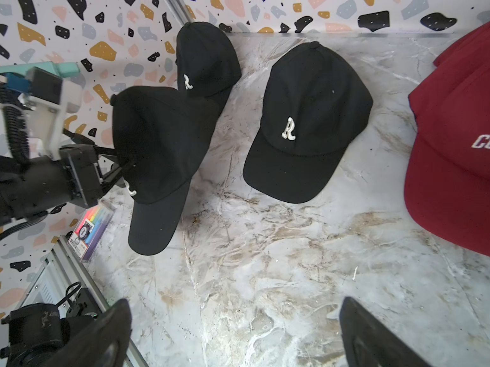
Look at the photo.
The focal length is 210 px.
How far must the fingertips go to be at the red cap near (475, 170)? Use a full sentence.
The red cap near (475, 170) lies roughly 322 millimeters from the fingertips.
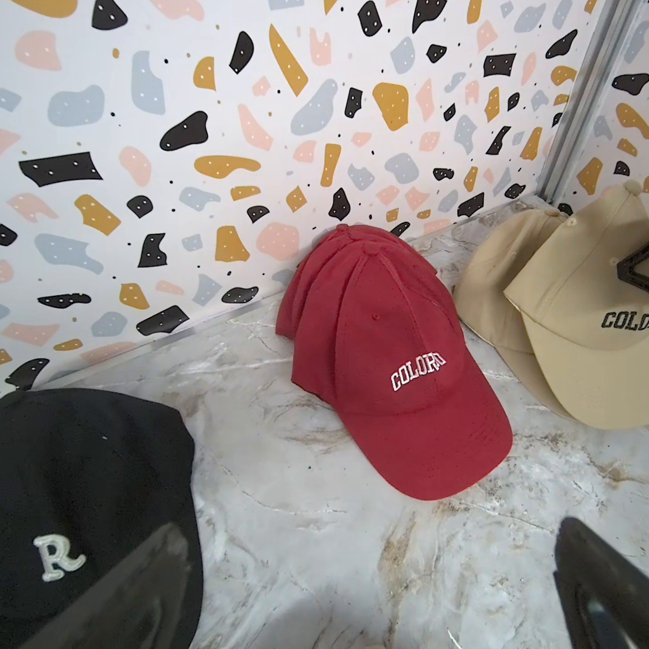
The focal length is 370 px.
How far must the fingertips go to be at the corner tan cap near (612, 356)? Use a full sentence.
The corner tan cap near (612, 356) lies roughly 393 millimeters from the fingertips.
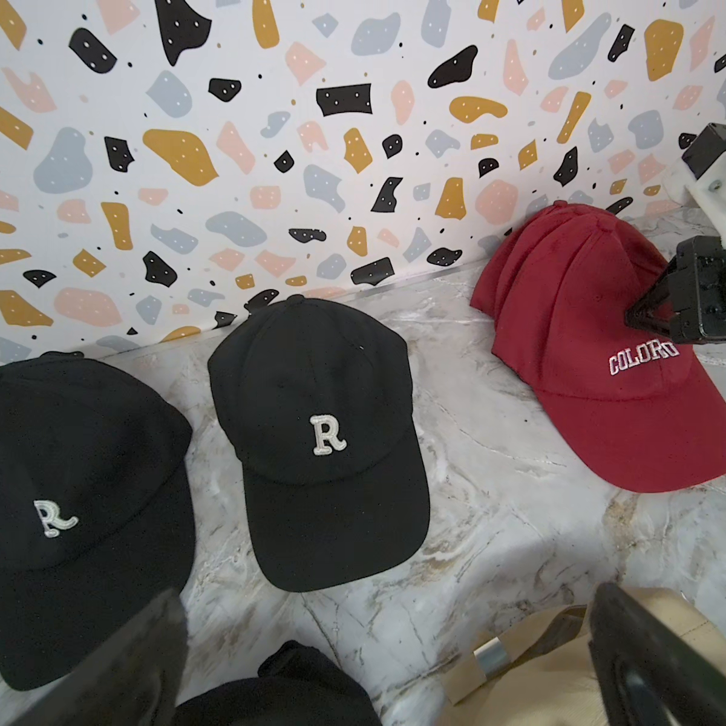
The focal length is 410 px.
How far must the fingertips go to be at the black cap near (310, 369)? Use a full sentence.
The black cap near (310, 369) lies roughly 253 millimeters from the fingertips.
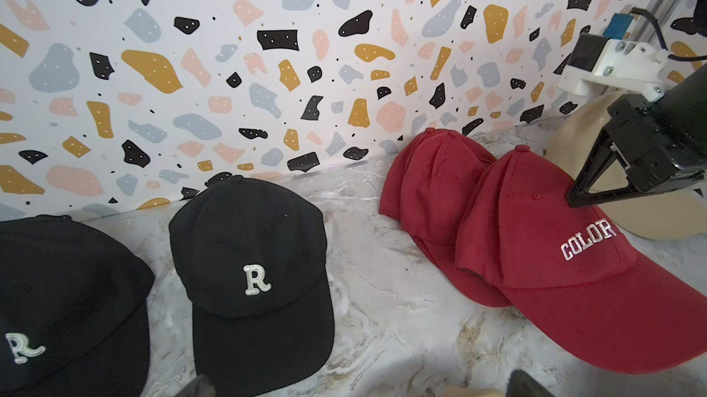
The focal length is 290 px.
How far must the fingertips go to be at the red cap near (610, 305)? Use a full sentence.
The red cap near (610, 305) lies roughly 287 millimeters from the fingertips.
